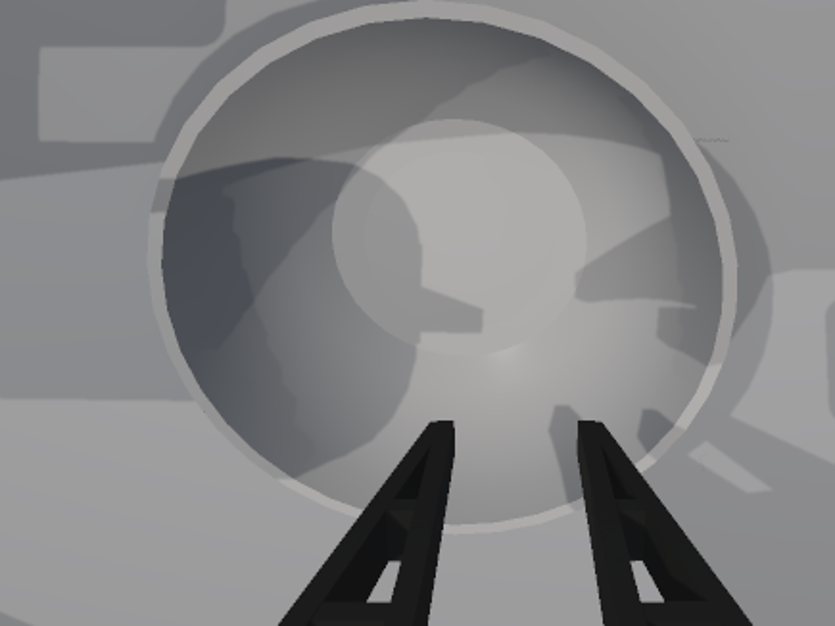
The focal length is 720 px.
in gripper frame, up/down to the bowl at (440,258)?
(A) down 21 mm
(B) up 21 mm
B
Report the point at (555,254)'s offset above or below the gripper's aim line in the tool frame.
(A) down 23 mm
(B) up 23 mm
B
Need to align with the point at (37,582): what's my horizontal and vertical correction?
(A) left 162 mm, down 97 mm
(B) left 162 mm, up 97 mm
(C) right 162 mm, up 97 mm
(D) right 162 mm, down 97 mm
A
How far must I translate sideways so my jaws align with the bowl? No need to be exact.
left 20 mm
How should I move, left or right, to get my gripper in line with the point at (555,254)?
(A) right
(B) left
A
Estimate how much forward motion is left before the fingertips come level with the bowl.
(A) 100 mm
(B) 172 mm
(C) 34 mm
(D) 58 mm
D
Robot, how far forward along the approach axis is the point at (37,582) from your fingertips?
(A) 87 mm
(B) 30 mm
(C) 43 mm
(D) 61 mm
A
